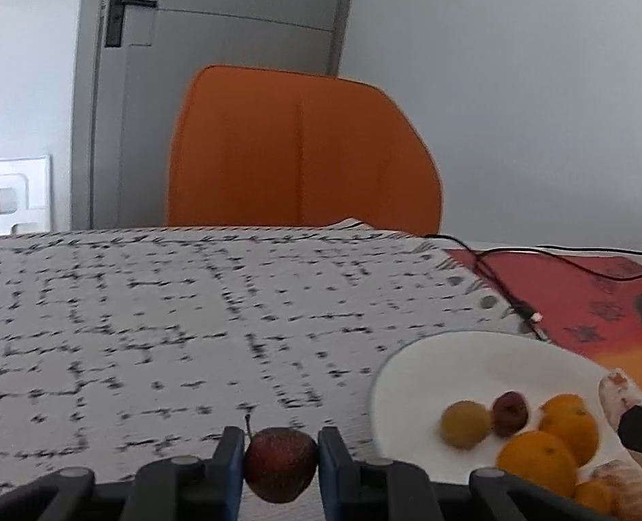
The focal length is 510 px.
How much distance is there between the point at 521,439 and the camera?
22.0 centimetres

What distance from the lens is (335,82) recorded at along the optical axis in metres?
0.842

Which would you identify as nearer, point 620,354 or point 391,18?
point 620,354

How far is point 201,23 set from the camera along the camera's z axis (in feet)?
4.821

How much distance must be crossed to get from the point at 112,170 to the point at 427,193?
1.110 metres

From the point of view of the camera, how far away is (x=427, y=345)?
0.937 feet

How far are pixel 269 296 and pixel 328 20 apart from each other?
1.538m

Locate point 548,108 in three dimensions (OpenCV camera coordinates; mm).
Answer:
(474, -326, 955)

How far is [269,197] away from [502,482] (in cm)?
69.1

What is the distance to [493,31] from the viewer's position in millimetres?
1072

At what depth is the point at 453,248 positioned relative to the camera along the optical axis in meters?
0.583

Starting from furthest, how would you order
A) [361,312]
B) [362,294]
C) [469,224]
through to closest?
[469,224], [362,294], [361,312]

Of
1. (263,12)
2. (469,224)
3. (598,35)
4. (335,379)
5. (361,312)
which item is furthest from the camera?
(263,12)

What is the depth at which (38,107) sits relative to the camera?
135.4cm

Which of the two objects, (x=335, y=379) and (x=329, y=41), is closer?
(x=335, y=379)

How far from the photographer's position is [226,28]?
4.961 ft

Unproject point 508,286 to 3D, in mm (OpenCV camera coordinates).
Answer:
(196, 24, 508)

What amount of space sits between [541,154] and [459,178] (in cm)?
27.0

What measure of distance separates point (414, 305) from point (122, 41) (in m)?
1.384

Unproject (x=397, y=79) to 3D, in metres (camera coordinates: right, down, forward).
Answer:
(0.229, -0.537, 1.432)

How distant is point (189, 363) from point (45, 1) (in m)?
1.477

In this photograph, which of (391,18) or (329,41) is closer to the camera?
(391,18)

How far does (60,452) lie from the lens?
0.202 m
